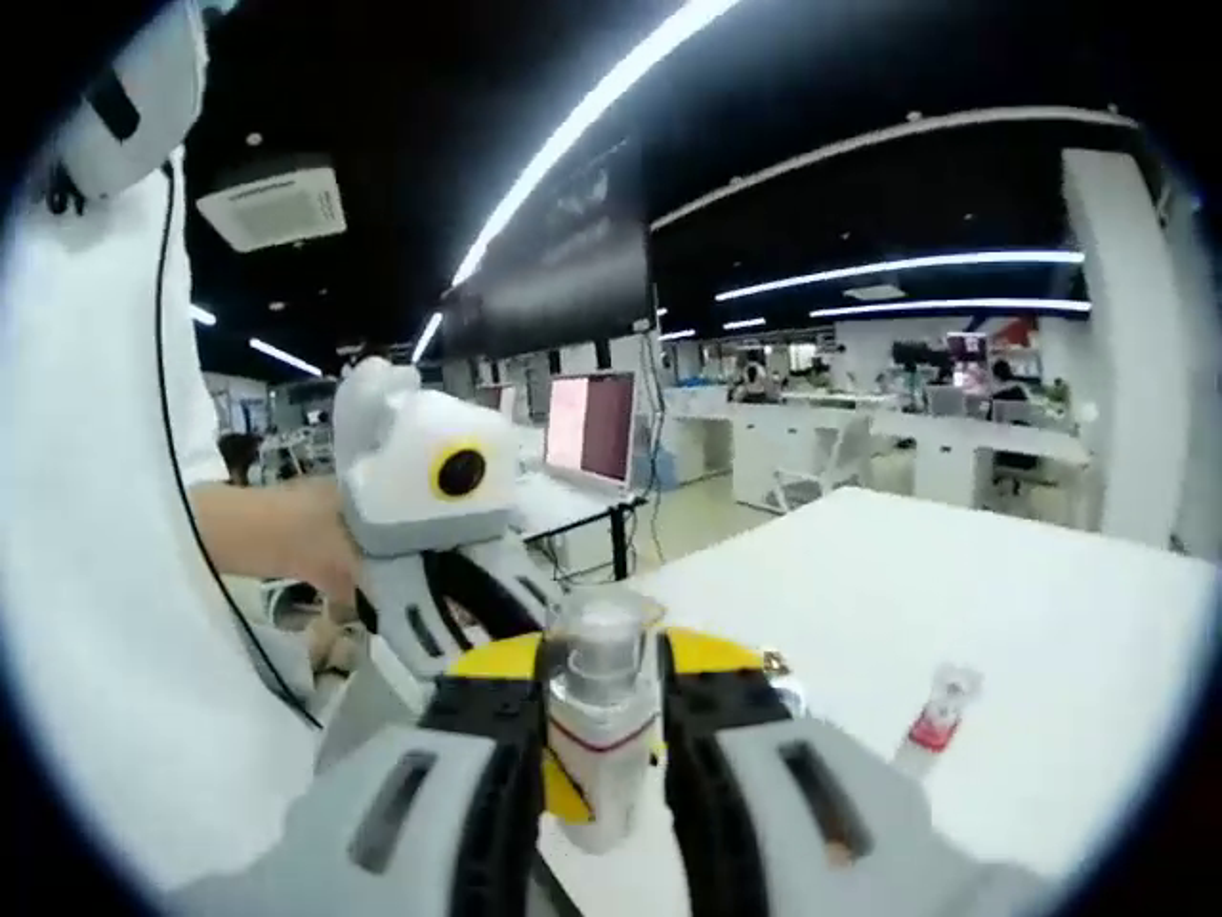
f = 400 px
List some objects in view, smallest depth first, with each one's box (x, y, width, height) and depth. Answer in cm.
large black screen: [443, 143, 210, 216]; 67.5 cm
laptop: [514, 371, 122, 164]; 84.6 cm
white office chair: [769, 413, 104, 101]; 180.3 cm
white ceiling air conditioner: [844, 283, 61, 19]; 440.3 cm
white office chair: [260, 434, 44, 49]; 442.8 cm

